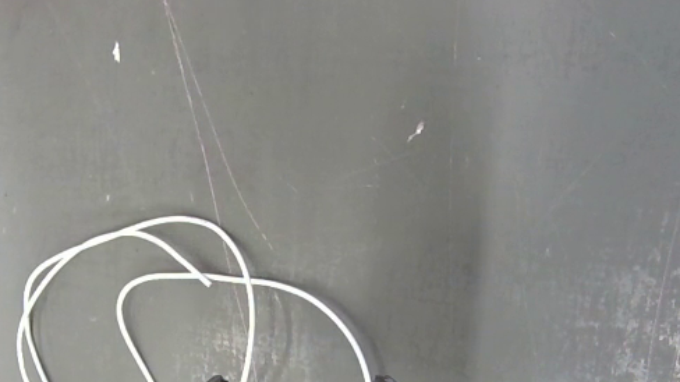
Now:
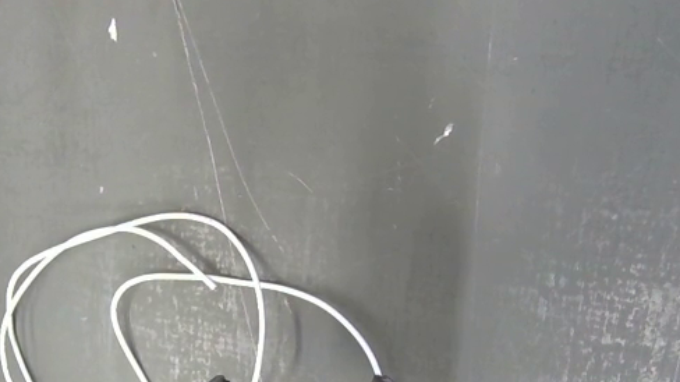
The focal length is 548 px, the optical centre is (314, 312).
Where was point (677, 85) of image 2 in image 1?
[632, 76]
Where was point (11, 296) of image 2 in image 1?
[28, 299]
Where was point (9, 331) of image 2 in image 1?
[26, 332]
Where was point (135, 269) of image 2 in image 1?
[138, 270]
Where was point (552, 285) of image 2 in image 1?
[525, 271]
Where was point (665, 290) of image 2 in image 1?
[634, 273]
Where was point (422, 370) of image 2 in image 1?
[406, 358]
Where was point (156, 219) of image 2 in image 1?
[156, 223]
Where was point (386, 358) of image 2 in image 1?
[370, 347]
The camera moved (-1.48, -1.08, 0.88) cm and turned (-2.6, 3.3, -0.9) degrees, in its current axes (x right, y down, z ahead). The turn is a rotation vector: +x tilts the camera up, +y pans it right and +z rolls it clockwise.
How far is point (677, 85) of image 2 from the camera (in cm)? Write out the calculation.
Match in image 1: (632, 76)
Lens distortion: small
With the camera's turn undone = (632, 76) rotated by (2.6, -3.3, 0.9) degrees = (601, 59)
Shift in x = 601 - 677 = -76 px
Pixels from centre = 601 - 314 = 287 px
Depth = (focal length · move right - pixels from centre · move ahead) / shift = (548 · (-1.48) - 287 · 0.88) / (-76) = (-811.04 - 252.56) / (-76) = -1063.6 / (-76) = 14.0 cm
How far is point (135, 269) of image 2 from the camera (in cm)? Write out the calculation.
Match in image 1: (138, 270)
Lens distortion: small
With the camera's turn undone = (138, 270) rotated by (2.6, -3.3, 0.9) degrees = (102, 241)
Shift in x = 102 - 135 = -33 px
Pixels from centre = 102 - 314 = -212 px
Depth = (focal length · move right - pixels from centre · move ahead) / shift = (548 · (-1.48) - (-212) · 0.88) / (-33) = (-811.04 - (-186.56)) / (-33) = -624.48 / (-33) = 18.9 cm
